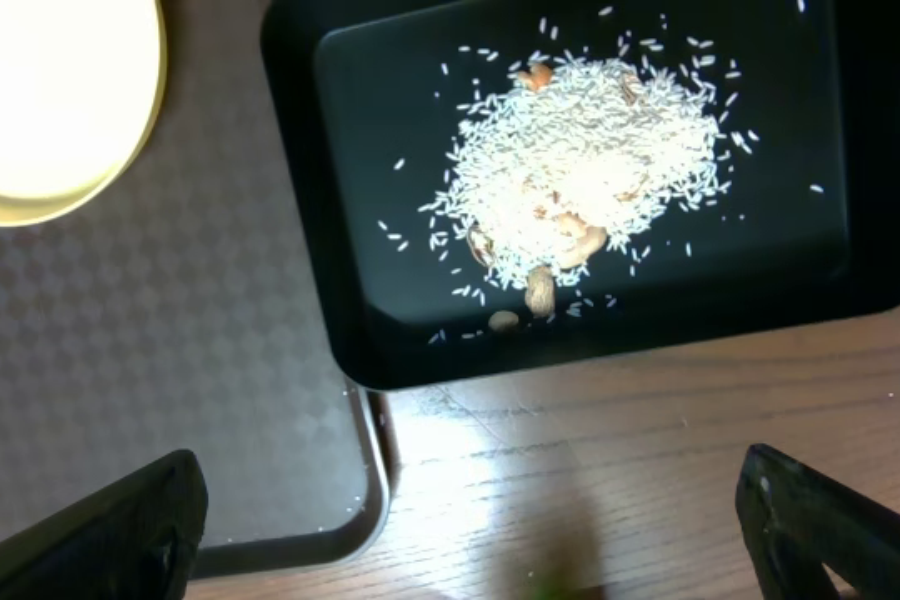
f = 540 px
The horizontal offset in the image from the tool tip to the black tray at (807, 257) is 17.4cm right.
The gripper's remaining advance to be level with the black tray at (807, 257) is 18.5cm.
